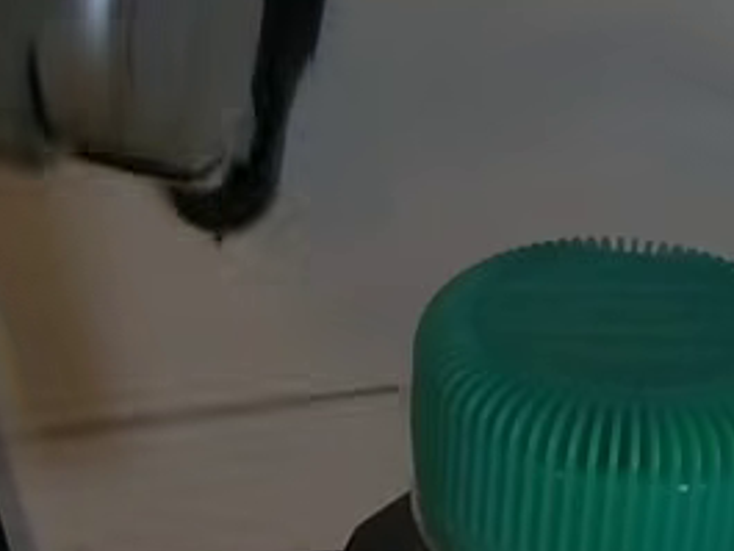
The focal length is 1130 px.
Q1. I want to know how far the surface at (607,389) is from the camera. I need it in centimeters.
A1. 6.5cm.

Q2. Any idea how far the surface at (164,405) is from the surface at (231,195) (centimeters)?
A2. 14.0cm.

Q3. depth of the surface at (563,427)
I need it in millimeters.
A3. 64mm.

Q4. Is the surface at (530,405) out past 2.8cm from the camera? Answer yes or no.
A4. Yes.

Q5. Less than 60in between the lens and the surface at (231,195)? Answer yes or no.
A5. Yes.

